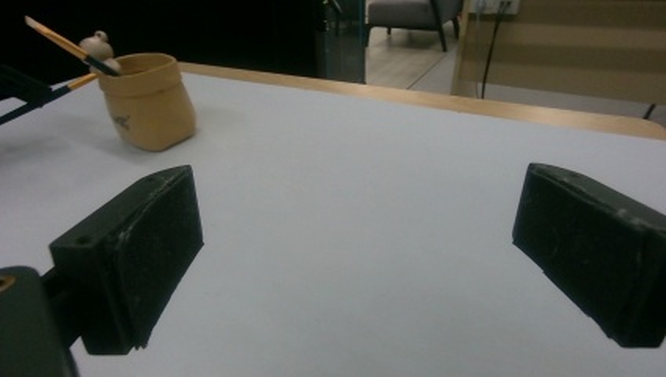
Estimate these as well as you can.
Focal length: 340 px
Operator: How far are the paintbrush near [58, 40] and the tan cup near [148, 104] from each other?
1. 3.7 centimetres 2. 7.7 centimetres
Robot: 2
Operator: 9.4 centimetres of clearance, enough for the tan cup near [148, 104]?
1. No 2. Yes
Robot: 2
